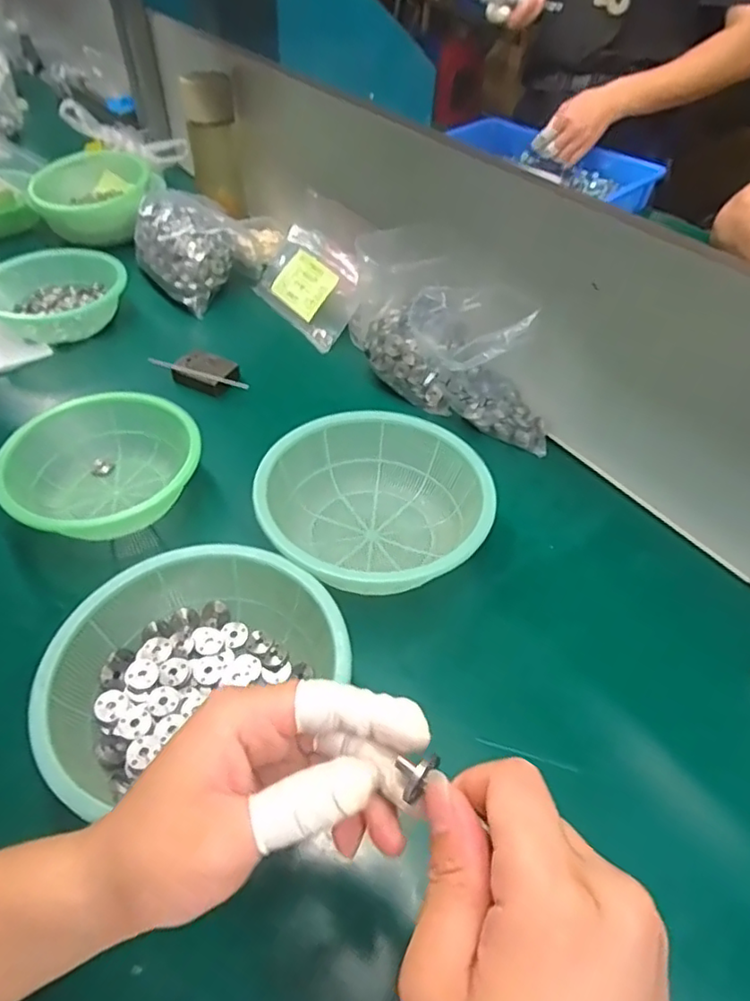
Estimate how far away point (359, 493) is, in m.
0.469
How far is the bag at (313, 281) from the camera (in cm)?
75.9
